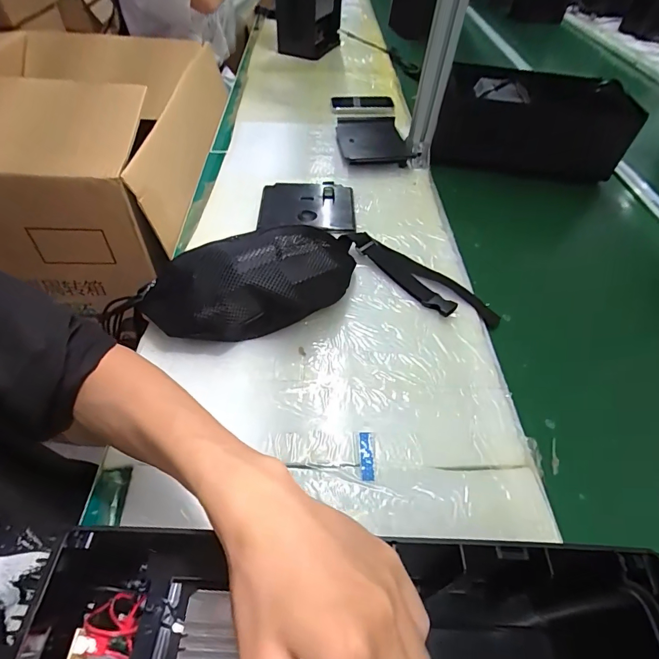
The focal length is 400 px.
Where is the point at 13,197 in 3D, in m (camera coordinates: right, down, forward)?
(-0.424, -0.177, 0.541)

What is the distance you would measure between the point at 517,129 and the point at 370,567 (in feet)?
2.648

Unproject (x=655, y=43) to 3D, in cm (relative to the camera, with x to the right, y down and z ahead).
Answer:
(118.9, -104.2, 147.2)

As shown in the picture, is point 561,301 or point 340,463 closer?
point 340,463

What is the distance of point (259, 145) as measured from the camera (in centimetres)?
89.8

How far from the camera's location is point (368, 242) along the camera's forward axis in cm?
59.7

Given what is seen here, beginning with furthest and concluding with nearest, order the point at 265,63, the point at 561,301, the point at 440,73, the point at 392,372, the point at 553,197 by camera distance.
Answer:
the point at 265,63
the point at 561,301
the point at 553,197
the point at 440,73
the point at 392,372

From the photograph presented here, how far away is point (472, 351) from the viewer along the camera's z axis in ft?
1.614

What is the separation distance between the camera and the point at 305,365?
18.64 inches

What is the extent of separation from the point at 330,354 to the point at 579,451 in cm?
115.5

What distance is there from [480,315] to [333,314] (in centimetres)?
19.8

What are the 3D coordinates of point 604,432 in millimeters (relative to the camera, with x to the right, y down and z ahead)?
(829, 312, 1218)

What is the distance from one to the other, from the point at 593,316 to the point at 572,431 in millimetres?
414

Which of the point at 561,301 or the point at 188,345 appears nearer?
the point at 188,345

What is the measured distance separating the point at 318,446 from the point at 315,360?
106mm

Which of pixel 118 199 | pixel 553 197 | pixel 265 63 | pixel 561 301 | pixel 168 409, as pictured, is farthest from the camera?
pixel 265 63

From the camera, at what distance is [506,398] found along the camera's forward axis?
0.456 m

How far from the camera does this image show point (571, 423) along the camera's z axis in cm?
127.4

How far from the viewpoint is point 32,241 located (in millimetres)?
581

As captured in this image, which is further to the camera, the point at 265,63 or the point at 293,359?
the point at 265,63

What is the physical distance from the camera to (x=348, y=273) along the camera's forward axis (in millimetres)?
522

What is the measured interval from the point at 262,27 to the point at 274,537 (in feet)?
5.549

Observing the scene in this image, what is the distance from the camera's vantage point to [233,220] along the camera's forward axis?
66.3 cm
